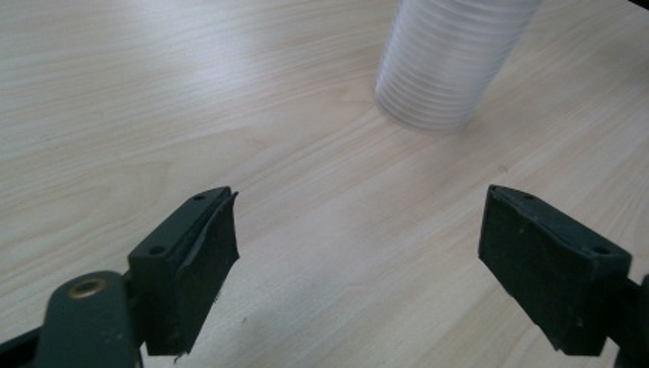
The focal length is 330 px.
Measured from the camera, the spot at (x=360, y=212) is 18 centimeters away.
Looking through the camera, the spot at (x=343, y=325) is about 14 centimeters away.
The spot at (x=86, y=68) lies at a distance from the spot at (x=360, y=212) of about 20 centimeters.
